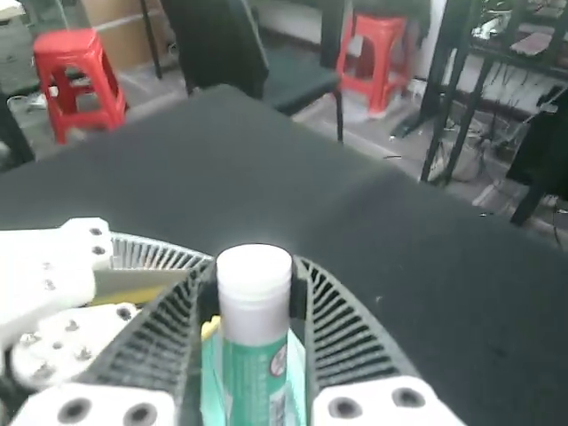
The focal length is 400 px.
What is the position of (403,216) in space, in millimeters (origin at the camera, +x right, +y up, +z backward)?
(154, -12, -499)

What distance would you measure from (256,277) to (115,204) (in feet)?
1.53

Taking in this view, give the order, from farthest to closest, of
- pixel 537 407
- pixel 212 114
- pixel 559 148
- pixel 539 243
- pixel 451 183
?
pixel 451 183, pixel 559 148, pixel 212 114, pixel 539 243, pixel 537 407

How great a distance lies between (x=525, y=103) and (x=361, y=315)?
6.471 feet

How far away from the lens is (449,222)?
49.2 centimetres

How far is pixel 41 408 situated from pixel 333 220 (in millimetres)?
441

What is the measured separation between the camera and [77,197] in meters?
0.55

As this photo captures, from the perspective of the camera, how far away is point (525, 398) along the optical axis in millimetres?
336

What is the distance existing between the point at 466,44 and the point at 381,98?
0.83 m

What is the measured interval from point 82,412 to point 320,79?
130.0 cm

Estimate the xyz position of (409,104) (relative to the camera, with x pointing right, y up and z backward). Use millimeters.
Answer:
(680, 536, -2104)

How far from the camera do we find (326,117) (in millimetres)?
2034

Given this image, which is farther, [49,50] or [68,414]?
[49,50]

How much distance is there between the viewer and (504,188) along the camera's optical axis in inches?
63.70

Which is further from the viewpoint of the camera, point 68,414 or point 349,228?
point 349,228

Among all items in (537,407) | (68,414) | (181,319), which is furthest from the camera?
(537,407)

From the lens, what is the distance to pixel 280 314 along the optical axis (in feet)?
0.40

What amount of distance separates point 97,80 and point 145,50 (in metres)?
0.83

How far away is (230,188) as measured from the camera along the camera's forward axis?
548mm

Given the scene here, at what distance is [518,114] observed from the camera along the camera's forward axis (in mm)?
1761

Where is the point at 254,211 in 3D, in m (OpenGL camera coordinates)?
(-0.031, -0.006, -0.513)

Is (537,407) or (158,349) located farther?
(537,407)

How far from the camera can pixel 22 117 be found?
1990 millimetres
